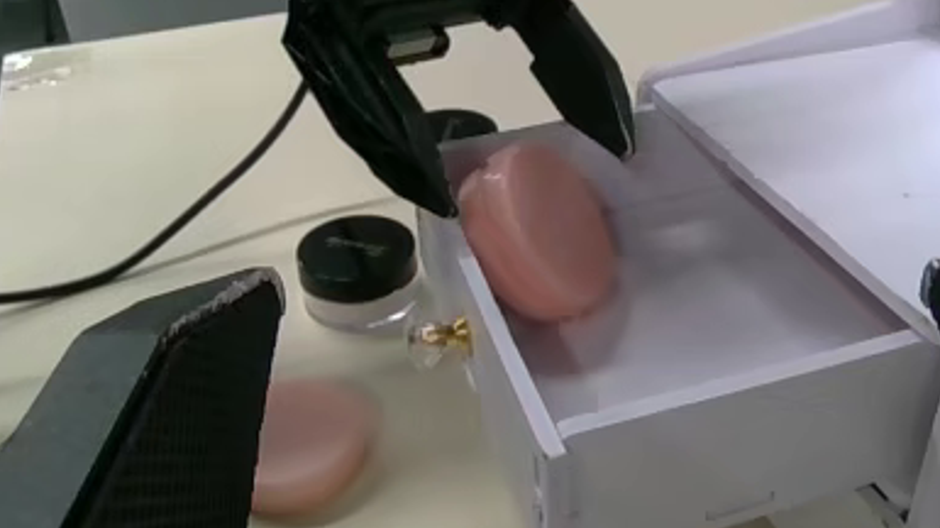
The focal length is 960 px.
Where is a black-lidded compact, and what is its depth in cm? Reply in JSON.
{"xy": [360, 279], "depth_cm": 41.1}
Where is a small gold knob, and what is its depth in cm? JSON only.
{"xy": [430, 341], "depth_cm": 26.3}
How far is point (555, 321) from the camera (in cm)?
29.1
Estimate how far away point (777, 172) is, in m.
0.285
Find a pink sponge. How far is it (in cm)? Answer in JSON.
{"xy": [533, 223], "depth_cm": 28.1}
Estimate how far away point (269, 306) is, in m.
0.094
